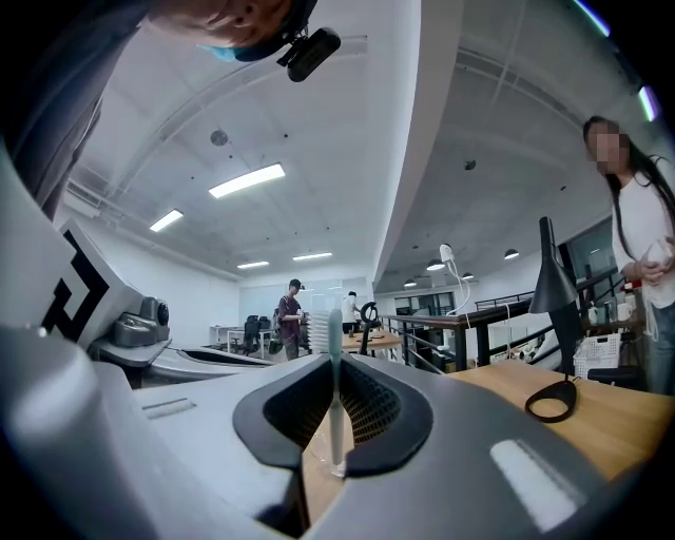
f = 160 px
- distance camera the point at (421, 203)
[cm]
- 310.6 cm
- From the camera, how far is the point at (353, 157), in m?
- 2.335 m
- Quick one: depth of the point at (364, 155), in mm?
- 2289 mm
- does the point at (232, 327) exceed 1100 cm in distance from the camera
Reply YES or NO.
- NO
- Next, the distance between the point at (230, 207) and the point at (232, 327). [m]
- 3.899 m
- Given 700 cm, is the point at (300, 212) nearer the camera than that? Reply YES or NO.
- YES
